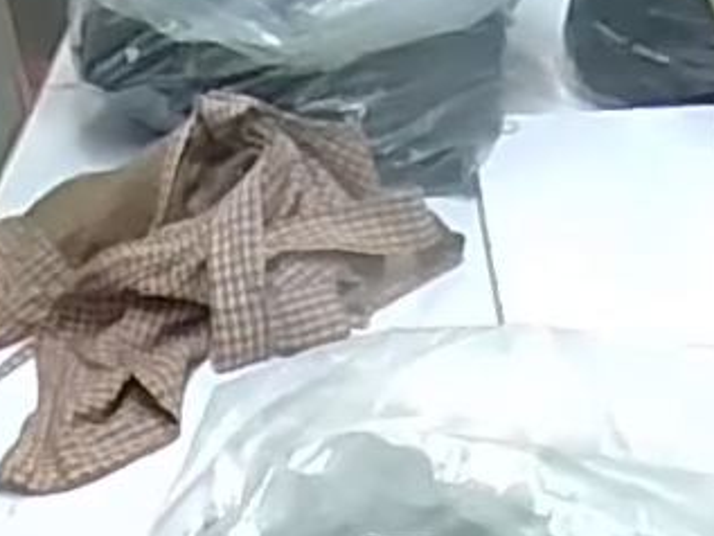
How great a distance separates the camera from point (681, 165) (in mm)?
973

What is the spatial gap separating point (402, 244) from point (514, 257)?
0.077 m

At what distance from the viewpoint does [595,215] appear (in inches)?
36.74

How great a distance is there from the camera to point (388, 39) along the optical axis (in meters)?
1.020

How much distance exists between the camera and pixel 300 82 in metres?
1.018

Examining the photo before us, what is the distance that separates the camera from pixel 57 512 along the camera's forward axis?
28.80 inches

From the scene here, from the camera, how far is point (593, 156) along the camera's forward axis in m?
1.001

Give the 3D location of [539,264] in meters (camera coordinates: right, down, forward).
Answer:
(0.122, -0.002, 0.883)

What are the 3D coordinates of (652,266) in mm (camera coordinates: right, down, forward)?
(194, -1, 868)

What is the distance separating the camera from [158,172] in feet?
3.040

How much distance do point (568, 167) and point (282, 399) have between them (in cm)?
42.7

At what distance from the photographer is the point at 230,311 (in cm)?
82.2

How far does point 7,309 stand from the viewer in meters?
0.878

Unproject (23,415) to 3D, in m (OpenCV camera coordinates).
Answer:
(-0.205, 0.091, 0.807)
